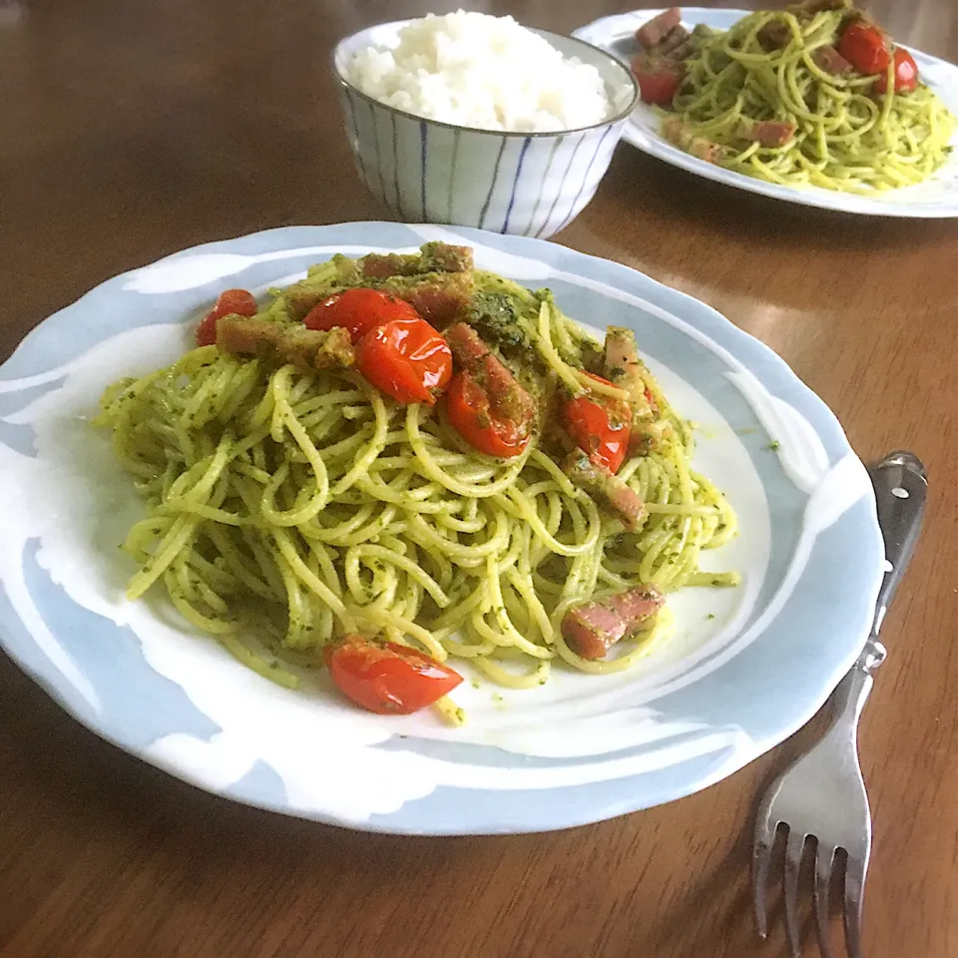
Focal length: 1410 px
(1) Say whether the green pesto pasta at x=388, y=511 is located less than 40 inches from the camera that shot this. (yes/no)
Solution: yes
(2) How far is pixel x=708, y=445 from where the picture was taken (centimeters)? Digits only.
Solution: 46
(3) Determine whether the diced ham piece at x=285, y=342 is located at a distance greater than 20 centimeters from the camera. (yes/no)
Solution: yes
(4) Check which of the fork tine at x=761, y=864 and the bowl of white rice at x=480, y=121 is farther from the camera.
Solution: bowl of white rice
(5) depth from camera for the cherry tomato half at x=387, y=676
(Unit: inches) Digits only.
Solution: 14
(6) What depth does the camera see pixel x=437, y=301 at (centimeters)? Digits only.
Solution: 42
